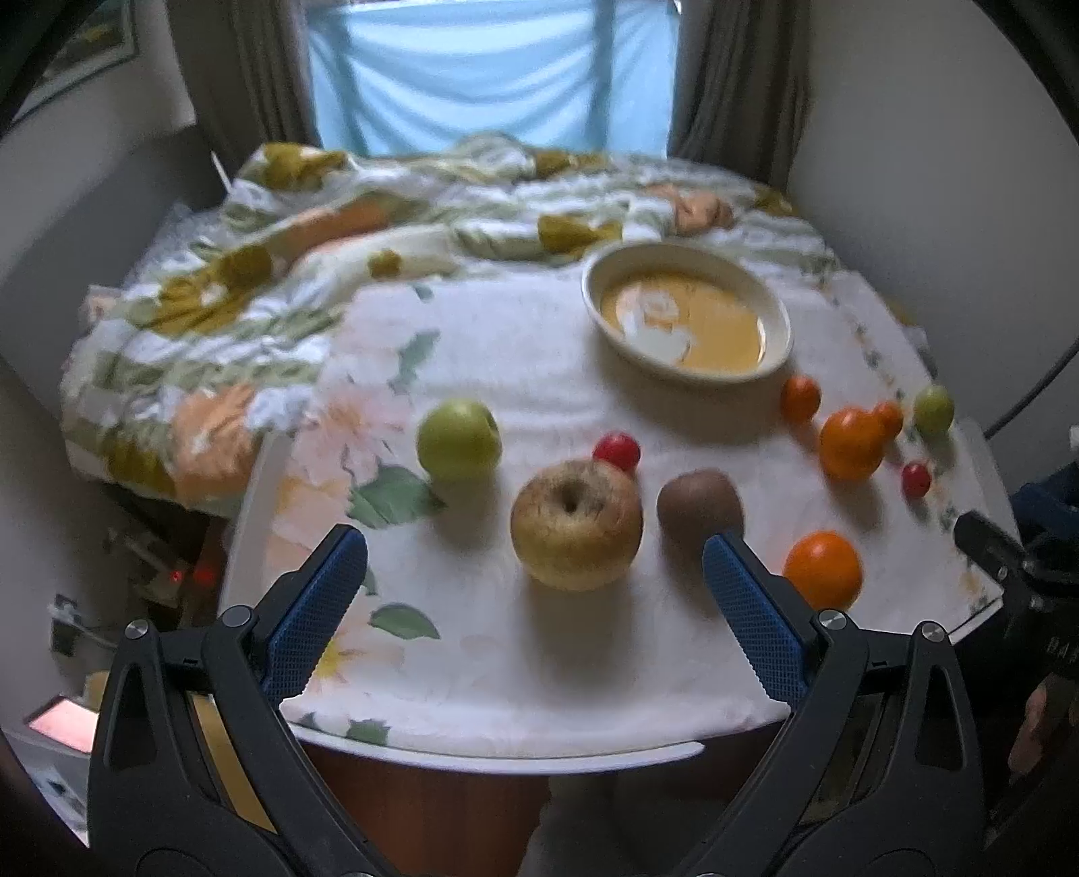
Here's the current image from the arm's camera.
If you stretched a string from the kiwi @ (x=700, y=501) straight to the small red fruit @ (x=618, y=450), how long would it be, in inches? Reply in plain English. The real-world distance between the kiwi @ (x=700, y=501) and the small red fruit @ (x=618, y=450) is approximately 2.5 inches.
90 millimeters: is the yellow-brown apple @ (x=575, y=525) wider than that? no
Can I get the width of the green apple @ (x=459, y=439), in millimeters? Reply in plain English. From the image, the width of the green apple @ (x=459, y=439) is estimated at 53 millimeters.
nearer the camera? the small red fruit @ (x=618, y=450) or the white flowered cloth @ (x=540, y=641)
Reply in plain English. Of the small red fruit @ (x=618, y=450) and the white flowered cloth @ (x=540, y=641), the lower depth value goes to the white flowered cloth.
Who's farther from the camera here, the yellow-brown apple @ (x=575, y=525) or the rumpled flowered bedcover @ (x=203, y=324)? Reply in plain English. Seen from the camera, of the yellow-brown apple @ (x=575, y=525) and the rumpled flowered bedcover @ (x=203, y=324) the further one is the rumpled flowered bedcover.
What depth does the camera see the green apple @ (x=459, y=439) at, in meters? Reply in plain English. The z-distance from the camera to the green apple @ (x=459, y=439) is 0.243 meters.
